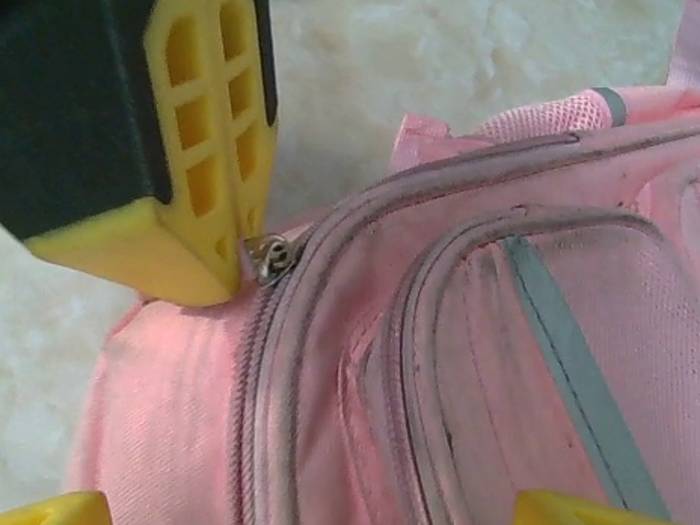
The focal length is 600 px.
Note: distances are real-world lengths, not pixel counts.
est. distance point (483,98) to point (311,239)	27.2 cm
point (210,392) vs point (365,20) closest	Point (210,392)
depth at point (132,207)	9.6 cm
point (483,98) distance to camera	37.2 cm
more remote of point (311,239) and point (175,248)	Point (311,239)
